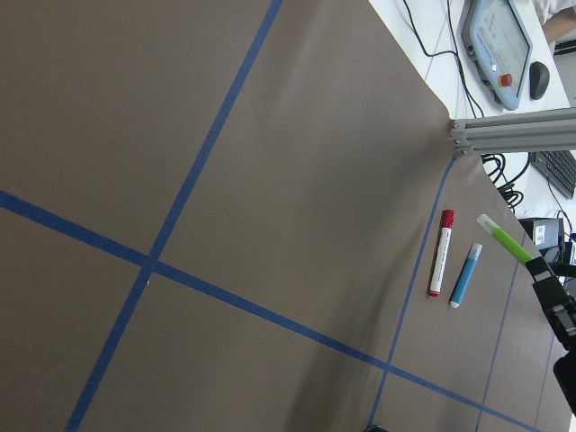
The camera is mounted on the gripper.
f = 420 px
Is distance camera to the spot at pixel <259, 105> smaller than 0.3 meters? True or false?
false
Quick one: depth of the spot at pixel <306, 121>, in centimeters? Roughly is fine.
approx. 46 centimeters
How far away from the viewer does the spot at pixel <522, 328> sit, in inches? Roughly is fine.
approx. 39 inches
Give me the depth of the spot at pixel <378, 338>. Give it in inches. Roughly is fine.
approx. 23 inches
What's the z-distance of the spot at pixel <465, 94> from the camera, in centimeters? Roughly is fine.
approx. 94 centimeters
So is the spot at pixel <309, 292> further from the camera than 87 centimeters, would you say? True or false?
false
